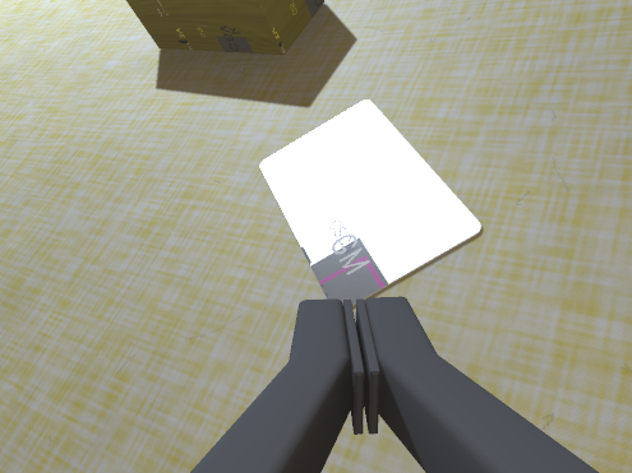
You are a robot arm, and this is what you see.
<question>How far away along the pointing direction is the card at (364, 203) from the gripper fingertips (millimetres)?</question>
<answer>78</answer>
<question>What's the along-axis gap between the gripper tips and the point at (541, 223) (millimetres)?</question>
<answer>46</answer>
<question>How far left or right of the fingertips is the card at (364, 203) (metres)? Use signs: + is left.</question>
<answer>-0.012</answer>
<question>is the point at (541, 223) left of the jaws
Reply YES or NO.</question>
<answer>NO.</answer>
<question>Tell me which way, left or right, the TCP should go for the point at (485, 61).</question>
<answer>right</answer>
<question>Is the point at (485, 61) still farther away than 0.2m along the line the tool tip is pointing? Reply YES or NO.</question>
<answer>NO.</answer>
